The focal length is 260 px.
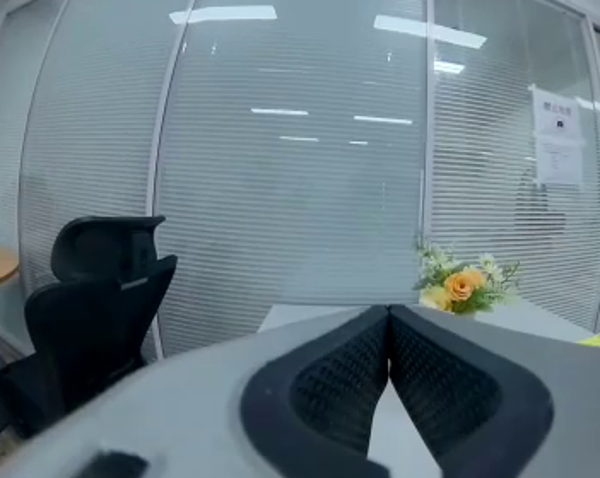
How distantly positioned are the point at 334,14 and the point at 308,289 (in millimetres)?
1143

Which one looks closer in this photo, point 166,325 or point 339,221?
point 339,221

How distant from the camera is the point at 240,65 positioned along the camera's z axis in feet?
3.063

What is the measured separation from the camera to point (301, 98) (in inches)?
35.89

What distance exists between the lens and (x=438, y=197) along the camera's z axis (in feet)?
2.880

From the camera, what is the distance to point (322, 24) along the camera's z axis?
85.0 centimetres

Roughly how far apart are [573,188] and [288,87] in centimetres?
141.7

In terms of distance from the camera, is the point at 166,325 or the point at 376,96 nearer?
the point at 376,96

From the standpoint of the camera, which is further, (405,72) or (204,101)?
(204,101)

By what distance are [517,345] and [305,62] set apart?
1104 mm

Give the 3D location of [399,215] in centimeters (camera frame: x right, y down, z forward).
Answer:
(36.7, -7.9, 91.9)

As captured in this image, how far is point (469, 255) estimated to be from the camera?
89.4 cm

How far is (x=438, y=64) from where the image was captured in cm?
78.8

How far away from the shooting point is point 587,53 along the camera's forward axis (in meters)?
0.595

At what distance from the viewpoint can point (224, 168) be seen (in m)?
1.003

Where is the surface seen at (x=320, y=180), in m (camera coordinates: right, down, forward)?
(0.071, -0.217, 0.947)

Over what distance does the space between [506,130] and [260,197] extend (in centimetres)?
106.9

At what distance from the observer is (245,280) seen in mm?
1057

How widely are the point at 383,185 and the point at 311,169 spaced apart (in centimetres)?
27.7

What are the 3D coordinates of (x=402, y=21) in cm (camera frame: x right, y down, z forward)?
(37.9, -92.5, 78.5)

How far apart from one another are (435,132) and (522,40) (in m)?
0.759
